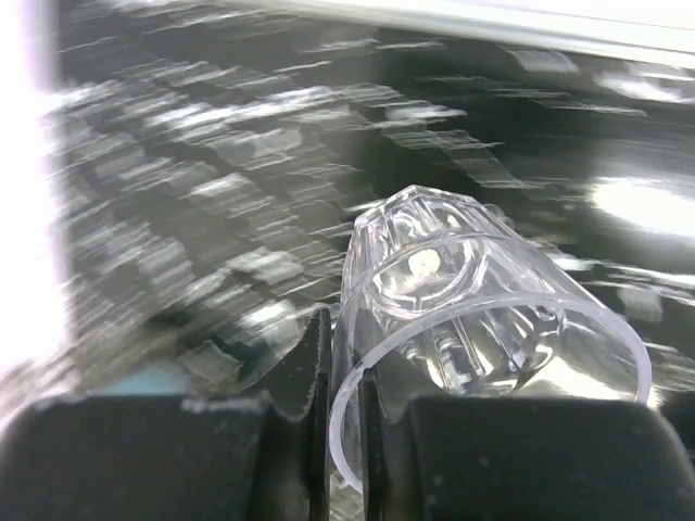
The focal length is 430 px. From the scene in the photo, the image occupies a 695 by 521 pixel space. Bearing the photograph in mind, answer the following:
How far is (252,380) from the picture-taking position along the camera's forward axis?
45.4cm

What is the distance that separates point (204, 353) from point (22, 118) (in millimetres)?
358

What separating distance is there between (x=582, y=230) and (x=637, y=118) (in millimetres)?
69

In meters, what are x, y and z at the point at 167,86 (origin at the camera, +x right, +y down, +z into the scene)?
(-0.175, -0.170, 0.401)

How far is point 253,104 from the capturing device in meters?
0.359

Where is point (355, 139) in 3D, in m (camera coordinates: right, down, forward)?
(0.003, -0.095, 0.322)

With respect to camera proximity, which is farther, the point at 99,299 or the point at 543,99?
the point at 99,299

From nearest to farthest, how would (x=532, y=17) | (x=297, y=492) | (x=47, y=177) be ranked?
(x=297, y=492), (x=532, y=17), (x=47, y=177)

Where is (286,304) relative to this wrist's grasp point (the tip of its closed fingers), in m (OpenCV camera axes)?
(-0.060, 0.018, 0.252)

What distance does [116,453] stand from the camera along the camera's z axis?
0.103 feet

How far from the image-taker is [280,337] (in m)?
0.416

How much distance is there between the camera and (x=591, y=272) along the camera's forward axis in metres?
0.268

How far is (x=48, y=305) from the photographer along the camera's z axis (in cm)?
61.3

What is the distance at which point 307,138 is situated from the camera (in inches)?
13.46

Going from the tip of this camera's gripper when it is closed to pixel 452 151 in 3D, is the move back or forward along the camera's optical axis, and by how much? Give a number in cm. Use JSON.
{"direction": "forward", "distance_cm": 14.0}

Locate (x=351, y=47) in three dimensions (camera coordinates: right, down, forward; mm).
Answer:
(0, -157, 305)

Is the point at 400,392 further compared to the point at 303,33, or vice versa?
the point at 303,33

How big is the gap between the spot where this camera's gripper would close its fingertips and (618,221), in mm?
198

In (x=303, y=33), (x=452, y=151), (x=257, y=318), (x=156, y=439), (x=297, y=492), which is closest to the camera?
(x=156, y=439)

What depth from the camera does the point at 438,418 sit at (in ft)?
0.121

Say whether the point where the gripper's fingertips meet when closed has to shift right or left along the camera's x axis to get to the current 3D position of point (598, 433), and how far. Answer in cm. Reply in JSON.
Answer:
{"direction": "right", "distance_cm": 2.1}

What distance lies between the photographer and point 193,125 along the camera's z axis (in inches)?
15.68

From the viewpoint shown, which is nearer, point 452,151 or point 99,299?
point 452,151

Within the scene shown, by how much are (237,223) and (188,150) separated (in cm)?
8.7

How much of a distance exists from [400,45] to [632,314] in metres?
0.231

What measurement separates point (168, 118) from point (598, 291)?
398 millimetres

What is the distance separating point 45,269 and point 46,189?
117 millimetres
